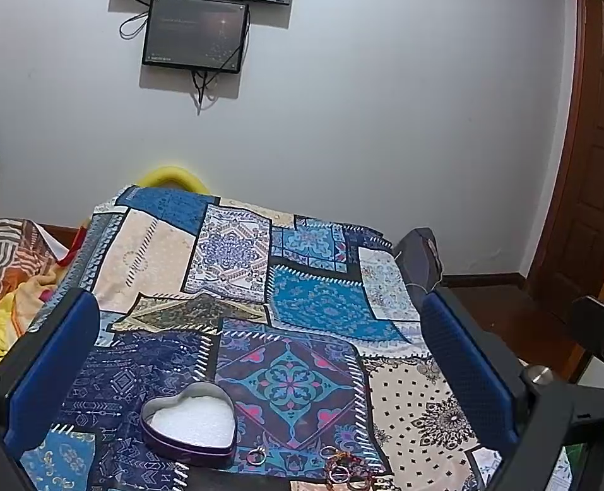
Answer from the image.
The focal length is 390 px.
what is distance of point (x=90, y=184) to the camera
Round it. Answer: From where the picture was taken, point (x=90, y=184) is about 1.5 meters away.
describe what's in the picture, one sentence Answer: A gripper with blue-padded jaws is over a patchwork cloth holding an open heart-shaped tin and some jewelry, with a screen on the pale wall behind and a brown door on the right.
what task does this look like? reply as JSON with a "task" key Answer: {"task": "likely picking up jewelry and putting it in the open container"}
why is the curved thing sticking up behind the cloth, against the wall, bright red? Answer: It isn't red, it's yellow.
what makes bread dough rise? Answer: Yeast, usually
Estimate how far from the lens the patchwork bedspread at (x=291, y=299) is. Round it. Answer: The distance from the camera to the patchwork bedspread at (x=291, y=299) comes out to 0.8 meters.
